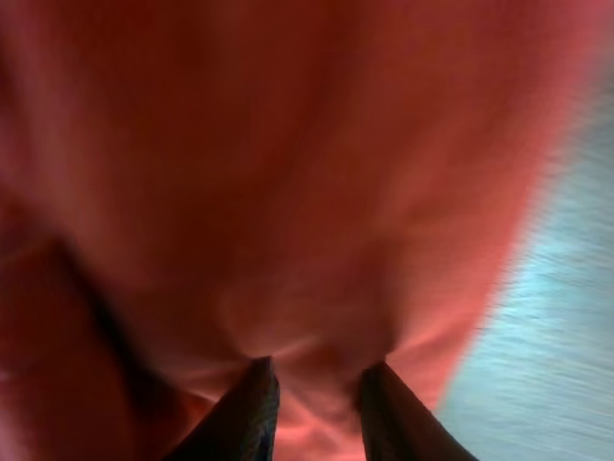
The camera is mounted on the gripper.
Of pixel column 351, row 18 and pixel column 595, row 430, the one in front from the camera's view is pixel column 351, row 18.
The distance of pixel column 170, row 138 from pixel column 389, row 81 is about 43 mm.
In this image, the depth of pixel column 170, row 138 is roughly 82 mm.
Comparing pixel column 583, row 81 with pixel column 551, row 327, the nearer to the camera is pixel column 583, row 81.
The distance from the camera to pixel column 389, row 81 is 75 mm.
